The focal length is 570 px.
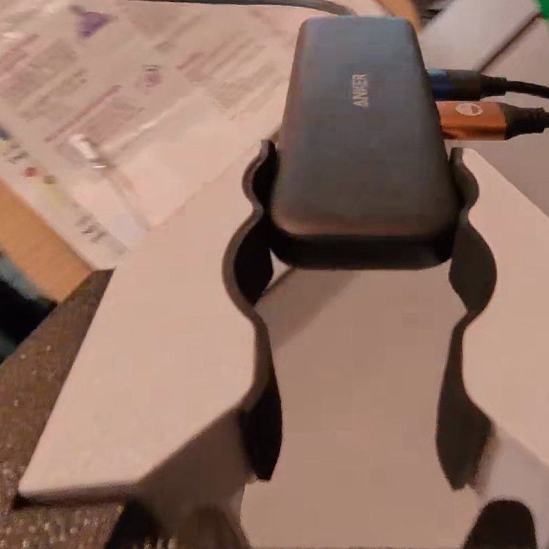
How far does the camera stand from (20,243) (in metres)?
0.389

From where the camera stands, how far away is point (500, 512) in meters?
0.060

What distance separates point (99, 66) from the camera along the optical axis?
1.291ft

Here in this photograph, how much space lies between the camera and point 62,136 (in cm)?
39.1

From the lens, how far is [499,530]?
5.9 cm

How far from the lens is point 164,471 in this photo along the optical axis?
0.070m
